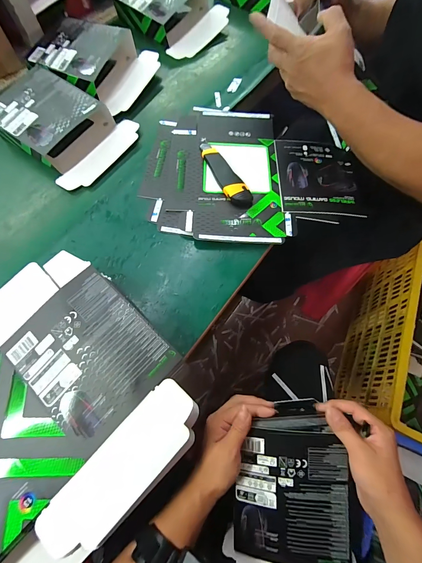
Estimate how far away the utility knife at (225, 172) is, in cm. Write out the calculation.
Edges: (202, 142), (248, 208)
Actual size across the view ≈ 14.5 cm
Size in the image = √((248 − 202)² + (208 − 142)²) = 80 px
Focal length ≈ 270 px
Distance = focal length × actual size ÷ size in the image = 270 × 14.5 ÷ 80 = 48.9 cm
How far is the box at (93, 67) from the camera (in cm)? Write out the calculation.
Edges: (50, 31), (144, 89)
Actual size across the view ≈ 24.1 cm
Size in the image = √((144 − 50)² + (89 − 31)²) = 110 px
Distance = focal length × actual size ÷ size in the image = 270 × 24.1 ÷ 110 = 59.2 cm
